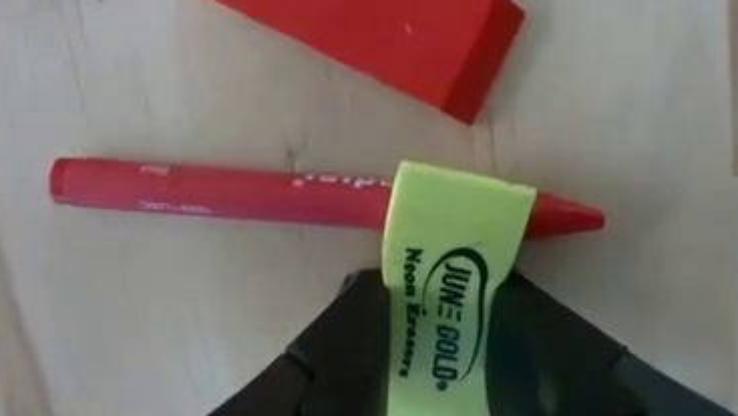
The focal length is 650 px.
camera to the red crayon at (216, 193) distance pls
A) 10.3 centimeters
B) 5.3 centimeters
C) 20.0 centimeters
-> A)
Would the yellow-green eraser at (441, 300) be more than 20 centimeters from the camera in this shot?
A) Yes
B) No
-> B)
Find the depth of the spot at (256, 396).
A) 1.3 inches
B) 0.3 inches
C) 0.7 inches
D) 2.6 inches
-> D)
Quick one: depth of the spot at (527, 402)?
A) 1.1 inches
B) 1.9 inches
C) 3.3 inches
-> C)
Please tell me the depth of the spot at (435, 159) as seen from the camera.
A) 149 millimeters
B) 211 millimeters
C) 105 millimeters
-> C)
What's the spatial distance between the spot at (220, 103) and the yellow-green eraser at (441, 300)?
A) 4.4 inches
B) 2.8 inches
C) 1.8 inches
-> C)
